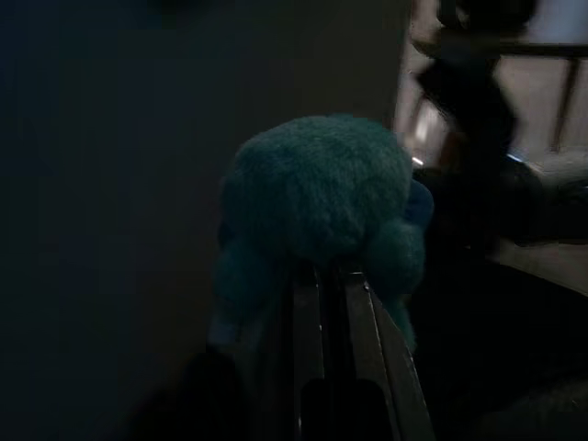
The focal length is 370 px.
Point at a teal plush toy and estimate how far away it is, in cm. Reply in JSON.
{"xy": [319, 190], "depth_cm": 10.5}
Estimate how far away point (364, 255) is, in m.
0.109
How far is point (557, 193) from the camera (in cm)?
23.8
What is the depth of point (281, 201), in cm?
10.8
